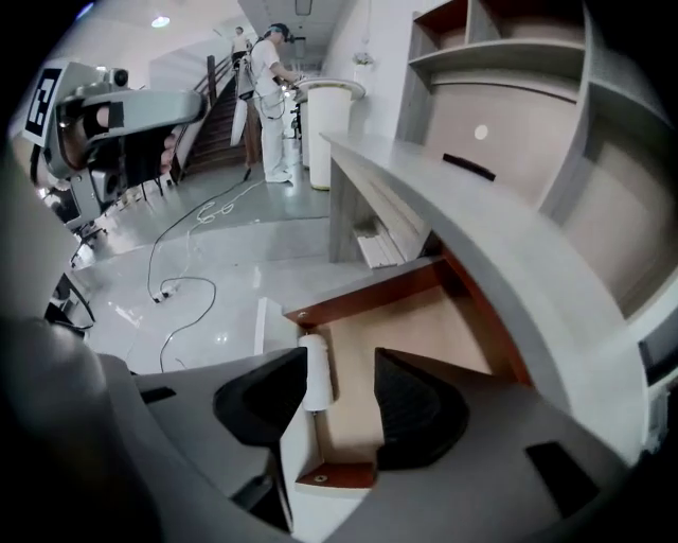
Which is closer to where the photo was taken from, the point at (237, 348) or the grey desktop @ (476, 228)?
the grey desktop @ (476, 228)
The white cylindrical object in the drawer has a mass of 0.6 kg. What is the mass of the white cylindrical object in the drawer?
0.6 kg
So how far away from us is the point at (361, 313) in this picture?
0.205 m
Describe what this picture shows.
A gripper with two dark fingers is positioned over an open drawer of a desk with shelves, with cables on the shiny floor and a person in white standing at a round-topped counter in the background.
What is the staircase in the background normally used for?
It is used for walking up and down between different levels.
